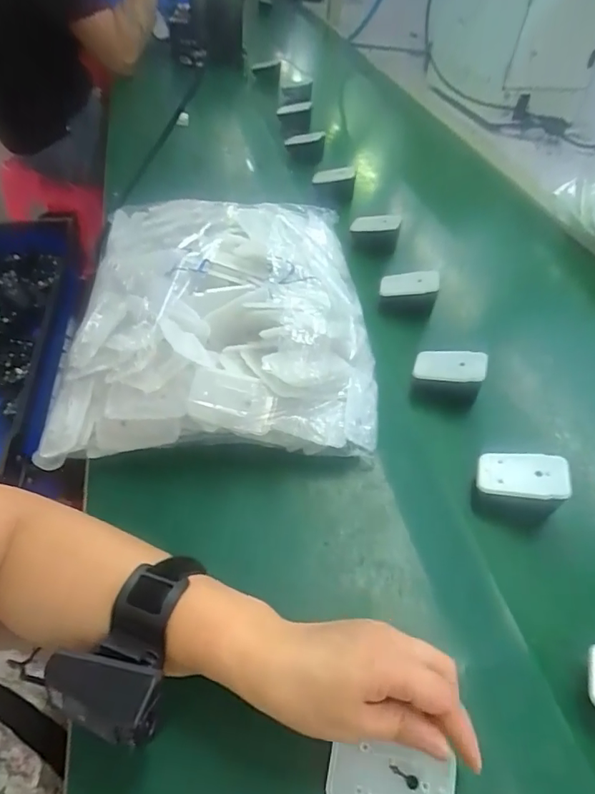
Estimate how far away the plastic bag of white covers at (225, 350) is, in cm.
46.6
